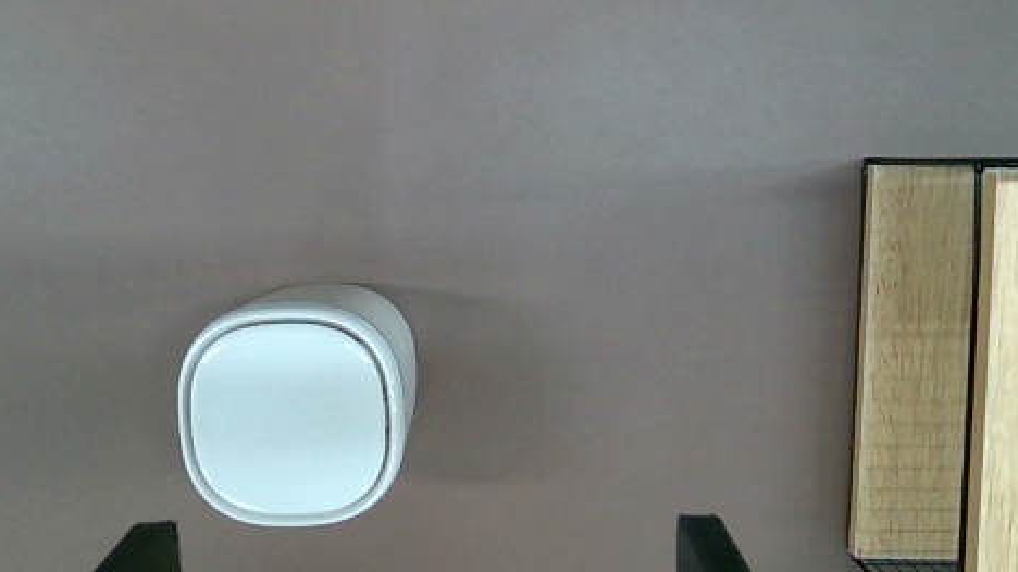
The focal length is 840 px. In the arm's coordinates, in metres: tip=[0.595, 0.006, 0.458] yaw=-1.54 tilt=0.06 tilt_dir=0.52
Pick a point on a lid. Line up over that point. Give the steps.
Lid: pixel (286, 399)
Going straight down, the gripper lands at: (499, 252)
Gap right in the image ≈ -0.122 m
Gap up in the image ≈ -0.069 m
Image right, in the arm's axes = (cos(yaw), sin(yaw)) = (cos(-1.54), sin(-1.54)) = (0.031, -1.000)
Image up, in the arm's axes = (-sin(yaw), cos(yaw)) = (1.000, 0.031)
Move = gap right * image right + gap up * image up = -0.122 * (0.031, -1.000) + (-0.069) * (1.000, 0.031) = (-0.073, 0.120) m
New position = tip + move = (0.595, 0.006) + (-0.073, 0.120) = (0.522, 0.126) m
Distance to move = sqrt((-0.073)^2 + 0.120^2) = 0.140 m
Lined up before the move (within 0.02 m)? 0.140 >= 0.02, so no
